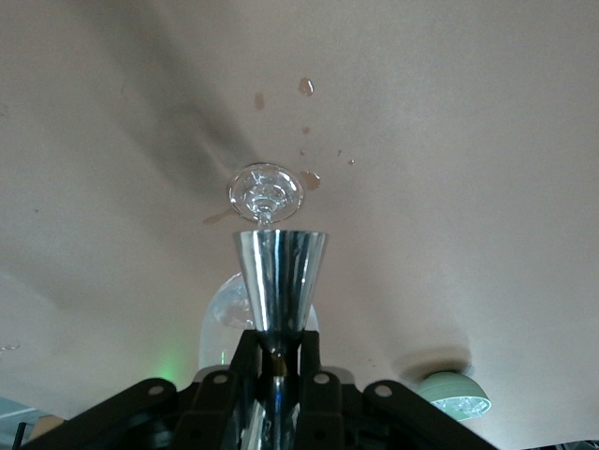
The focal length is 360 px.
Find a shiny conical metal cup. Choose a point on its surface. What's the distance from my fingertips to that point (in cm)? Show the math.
Where the fingertips would meet: pixel (279, 366), depth ≈ 16.4 cm
Shiny conical metal cup: pixel (279, 260), depth ≈ 13.7 cm
Ahead = object depth − fingertip depth = 13.7 − 16.4 = -2.7 cm
Right of the fingertips ≈ 0.2 cm
Down from the fingertips ≈ -5.1 cm
Distance = √(ahead² + right² + down²) = √((-2.7)² + 0.2² + (-5.1)²) = 5.8 cm
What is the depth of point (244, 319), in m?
0.251
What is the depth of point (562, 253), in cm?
41.9
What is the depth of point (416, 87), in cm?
27.0
